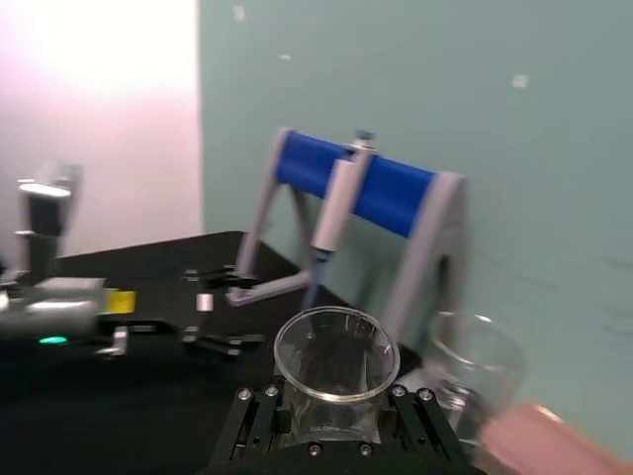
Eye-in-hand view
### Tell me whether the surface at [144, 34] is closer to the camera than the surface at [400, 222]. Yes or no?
no

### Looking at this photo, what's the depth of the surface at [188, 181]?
108.0 centimetres

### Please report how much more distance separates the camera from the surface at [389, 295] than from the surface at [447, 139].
12.1 centimetres

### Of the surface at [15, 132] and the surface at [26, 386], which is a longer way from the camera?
the surface at [15, 132]

